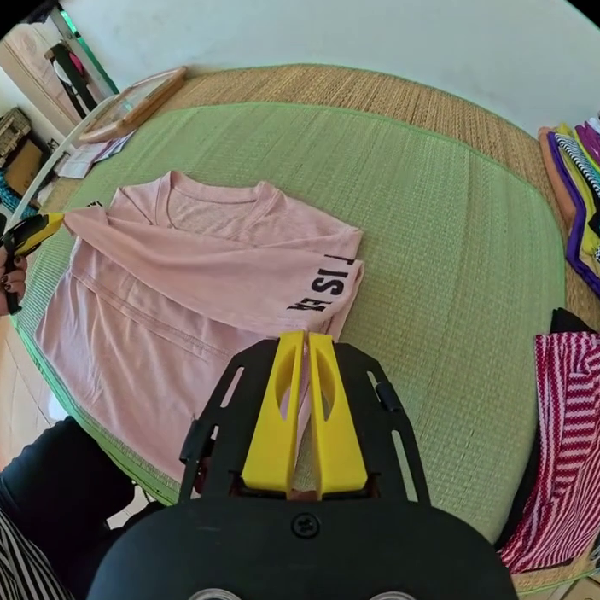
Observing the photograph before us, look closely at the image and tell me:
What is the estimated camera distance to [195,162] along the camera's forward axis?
40.9 cm

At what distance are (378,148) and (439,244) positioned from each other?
205mm

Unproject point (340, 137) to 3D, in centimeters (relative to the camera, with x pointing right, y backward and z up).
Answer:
(6.8, -37.9, 29.2)

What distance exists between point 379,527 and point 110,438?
39.3 cm

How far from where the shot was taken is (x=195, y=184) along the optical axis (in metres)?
0.380

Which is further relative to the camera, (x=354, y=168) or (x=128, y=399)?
(x=354, y=168)

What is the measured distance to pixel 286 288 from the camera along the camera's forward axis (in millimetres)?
281

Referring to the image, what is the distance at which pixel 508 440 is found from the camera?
18.9cm

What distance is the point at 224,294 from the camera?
0.293 metres

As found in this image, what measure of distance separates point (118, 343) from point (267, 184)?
1.038 ft

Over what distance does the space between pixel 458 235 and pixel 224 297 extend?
32.4 cm

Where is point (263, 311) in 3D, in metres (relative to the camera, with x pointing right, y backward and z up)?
(-0.043, -0.275, -0.012)

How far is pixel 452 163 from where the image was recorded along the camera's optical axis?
13.15 inches

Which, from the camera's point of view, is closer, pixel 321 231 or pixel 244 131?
pixel 321 231

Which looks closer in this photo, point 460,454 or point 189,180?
point 460,454

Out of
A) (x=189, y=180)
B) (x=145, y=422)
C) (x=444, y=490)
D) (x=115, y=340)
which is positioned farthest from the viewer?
(x=189, y=180)

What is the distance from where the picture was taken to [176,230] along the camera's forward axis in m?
0.346

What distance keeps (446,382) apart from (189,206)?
0.449 meters

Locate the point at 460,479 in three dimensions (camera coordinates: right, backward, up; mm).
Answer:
(189, -184, -198)

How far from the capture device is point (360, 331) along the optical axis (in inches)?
10.35

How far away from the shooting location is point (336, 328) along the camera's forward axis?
0.852 feet

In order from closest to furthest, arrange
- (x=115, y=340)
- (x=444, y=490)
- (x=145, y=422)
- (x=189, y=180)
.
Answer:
(x=444, y=490) < (x=145, y=422) < (x=115, y=340) < (x=189, y=180)

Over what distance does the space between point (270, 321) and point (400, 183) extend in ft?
0.934
